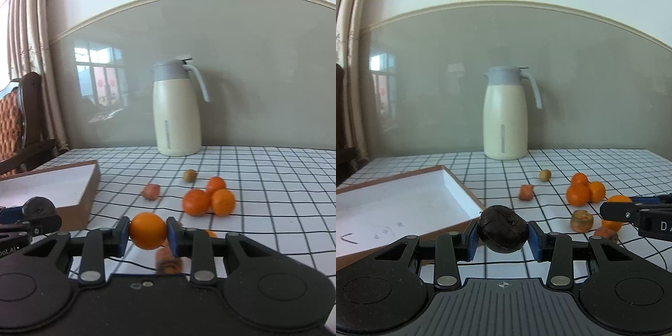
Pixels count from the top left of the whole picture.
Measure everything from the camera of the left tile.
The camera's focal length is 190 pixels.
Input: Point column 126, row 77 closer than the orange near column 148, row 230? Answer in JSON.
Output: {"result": false}
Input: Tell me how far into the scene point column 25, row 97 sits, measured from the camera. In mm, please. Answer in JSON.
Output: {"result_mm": 606}
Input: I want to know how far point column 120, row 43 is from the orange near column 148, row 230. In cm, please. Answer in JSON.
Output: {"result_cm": 69.8}
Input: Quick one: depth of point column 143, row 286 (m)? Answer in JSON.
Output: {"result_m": 0.051}
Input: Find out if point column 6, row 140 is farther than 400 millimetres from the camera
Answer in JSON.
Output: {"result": true}
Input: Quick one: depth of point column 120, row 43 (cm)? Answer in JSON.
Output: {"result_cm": 58.7}
